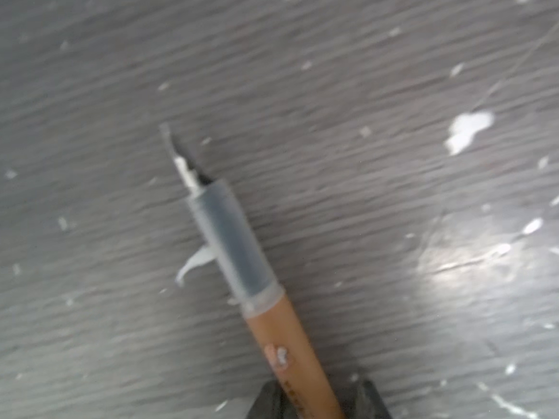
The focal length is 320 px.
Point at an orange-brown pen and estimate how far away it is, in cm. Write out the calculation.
Pixel: (269, 314)
Edges: (249, 326), (291, 305)
Apparent size = √((291 − 249)² + (326 − 305)²) = 47 px
Actual size ≈ 1.2 cm
Distance = focal length × actual size ÷ apparent size = 320 × 1.2 ÷ 47 = 8.2 cm
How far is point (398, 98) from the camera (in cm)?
7.4
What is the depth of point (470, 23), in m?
0.070
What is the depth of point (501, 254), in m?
0.082
